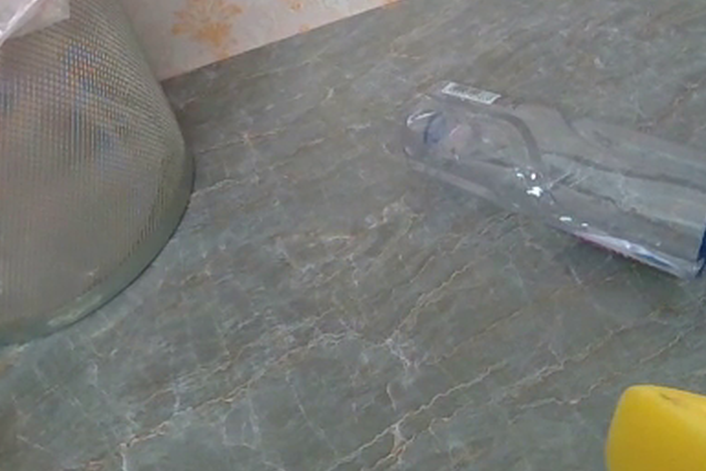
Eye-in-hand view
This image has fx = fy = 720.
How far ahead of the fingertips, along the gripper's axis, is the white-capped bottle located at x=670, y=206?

About 7.4 inches, forward only.

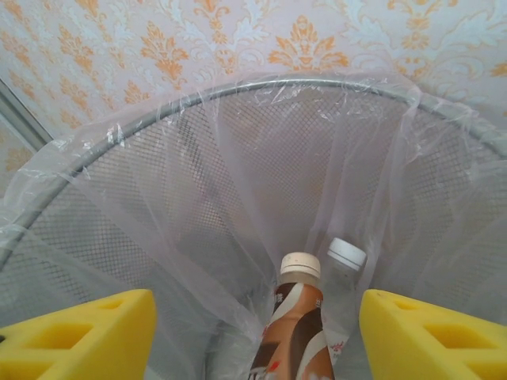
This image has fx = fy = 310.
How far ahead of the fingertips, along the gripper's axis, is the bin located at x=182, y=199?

About 6.1 inches, forward only.

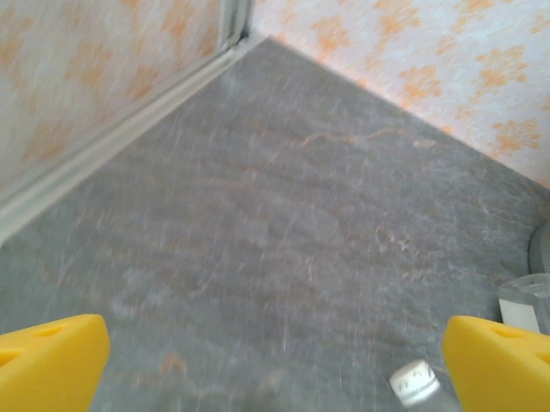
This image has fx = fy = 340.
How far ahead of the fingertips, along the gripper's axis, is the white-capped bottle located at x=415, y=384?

About 3.5 inches, forward only.

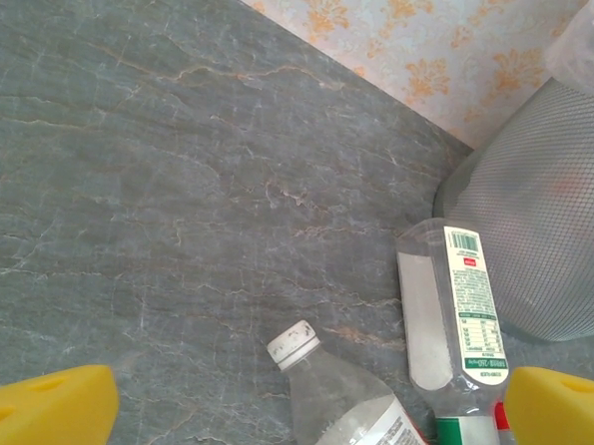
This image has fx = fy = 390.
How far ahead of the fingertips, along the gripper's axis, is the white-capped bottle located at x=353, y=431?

About 3.2 inches, forward only.

